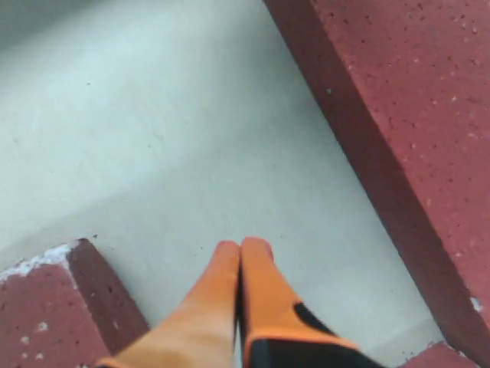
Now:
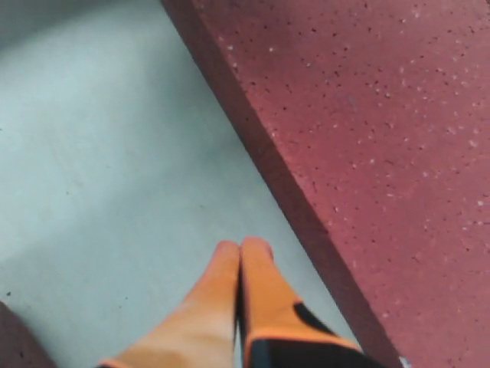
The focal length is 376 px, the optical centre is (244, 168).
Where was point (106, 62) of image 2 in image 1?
[186, 19]
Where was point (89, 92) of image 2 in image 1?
[170, 49]
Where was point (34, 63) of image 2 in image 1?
[119, 19]
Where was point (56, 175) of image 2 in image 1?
[138, 129]
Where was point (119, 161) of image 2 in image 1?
[196, 118]
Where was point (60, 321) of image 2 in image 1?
[141, 264]
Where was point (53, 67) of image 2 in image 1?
[137, 24]
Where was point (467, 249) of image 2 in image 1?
out of view
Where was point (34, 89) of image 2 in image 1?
[119, 45]
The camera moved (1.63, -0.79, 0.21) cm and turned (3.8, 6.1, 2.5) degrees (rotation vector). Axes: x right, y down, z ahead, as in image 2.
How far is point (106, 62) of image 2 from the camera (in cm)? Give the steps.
In image 1: (186, 19)
Lens distortion: small
With the camera's turn undone = (186, 19) rotated by (-3.8, -6.1, -2.5) degrees = (140, 48)
Disparity in x = 140 − 106 = 34 px
Pixels from centre = 140 − 244 = -104 px
Depth = (focal length × move right − pixels from centre × move ahead) / disparity = (376 × 1.63 − (-104) × 0.21) / 34 = (612.88 − (-21.84)) / 34 = 634.72 / 34 = 18.7 cm
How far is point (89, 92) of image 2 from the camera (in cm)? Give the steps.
In image 1: (170, 49)
Lens distortion: small
With the camera's turn undone = (170, 49) rotated by (-3.8, -6.1, -2.5) degrees = (124, 77)
Disparity in x = 124 − 89 = 35 px
Pixels from centre = 124 − 244 = -120 px
Depth = (focal length × move right − pixels from centre × move ahead) / disparity = (376 × 1.63 − (-120) × 0.21) / 35 = (612.88 − (-25.2)) / 35 = 638.08 / 35 = 18.2 cm
